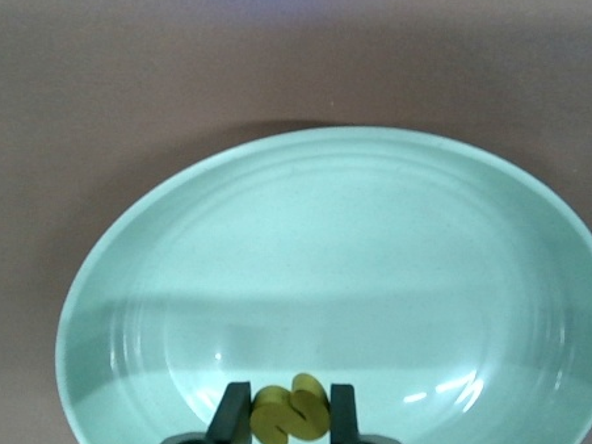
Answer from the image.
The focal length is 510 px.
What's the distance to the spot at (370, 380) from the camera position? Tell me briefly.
Around 207 millimeters.
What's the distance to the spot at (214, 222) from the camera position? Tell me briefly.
Around 171 millimeters.
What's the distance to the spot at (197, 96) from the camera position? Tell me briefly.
Around 159 millimeters.
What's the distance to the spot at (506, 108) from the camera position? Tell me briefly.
Around 160 millimeters.
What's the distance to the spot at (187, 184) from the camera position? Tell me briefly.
Around 149 millimeters.
